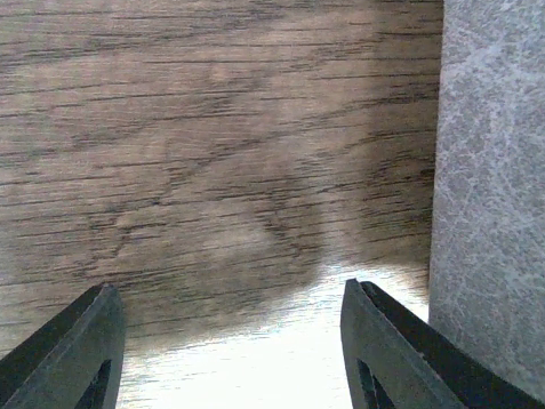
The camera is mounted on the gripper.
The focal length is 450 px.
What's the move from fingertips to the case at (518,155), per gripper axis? right: 0.04 m, then up: 0.04 m, then back: 0.01 m
